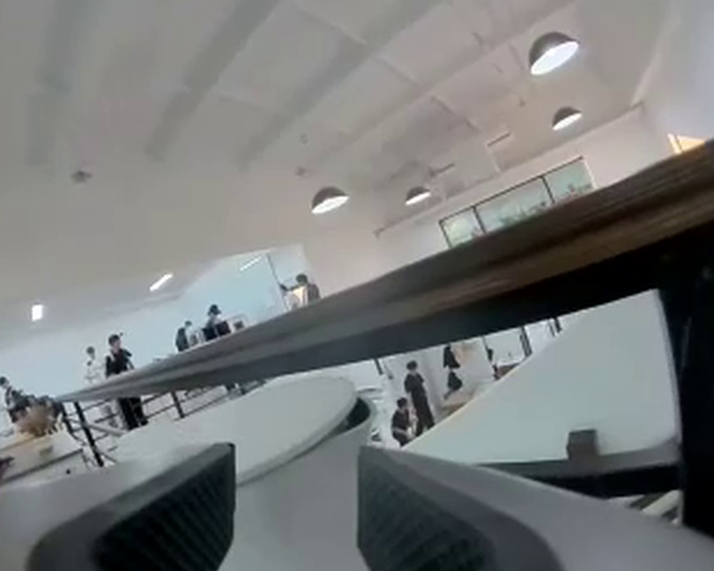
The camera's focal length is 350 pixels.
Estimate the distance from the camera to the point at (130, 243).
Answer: about 3.80m
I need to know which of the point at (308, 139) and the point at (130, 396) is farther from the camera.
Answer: the point at (308, 139)
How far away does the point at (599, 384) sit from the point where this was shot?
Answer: about 1.55m
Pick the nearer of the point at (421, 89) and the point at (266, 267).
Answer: the point at (421, 89)
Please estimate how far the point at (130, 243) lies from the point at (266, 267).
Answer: about 2.29m
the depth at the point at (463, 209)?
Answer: about 6.18m
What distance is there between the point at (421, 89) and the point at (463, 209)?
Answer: about 2.27m
